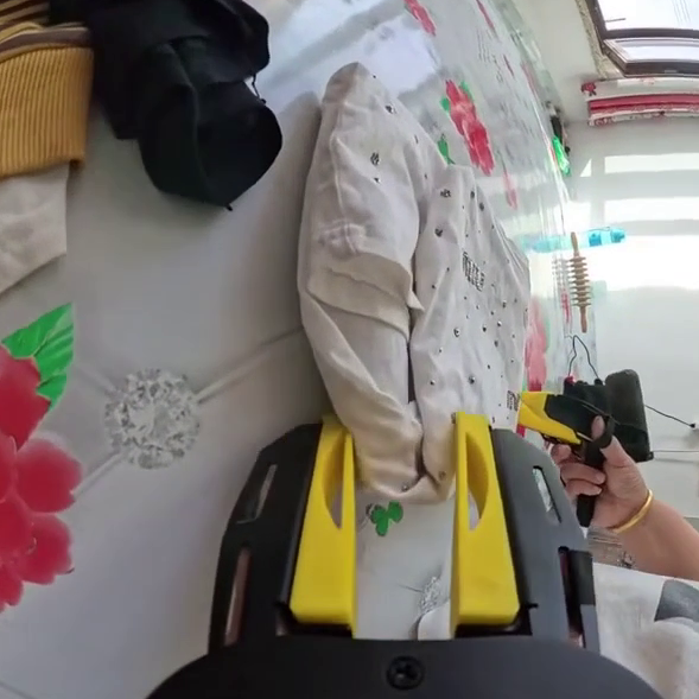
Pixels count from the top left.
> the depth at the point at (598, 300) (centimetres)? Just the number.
139.5
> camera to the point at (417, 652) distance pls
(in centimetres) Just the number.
3.9
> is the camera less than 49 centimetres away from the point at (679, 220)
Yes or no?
no
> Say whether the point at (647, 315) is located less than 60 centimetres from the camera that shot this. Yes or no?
no
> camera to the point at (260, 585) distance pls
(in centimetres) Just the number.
6.0
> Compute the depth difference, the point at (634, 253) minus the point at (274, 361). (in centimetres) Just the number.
112.7
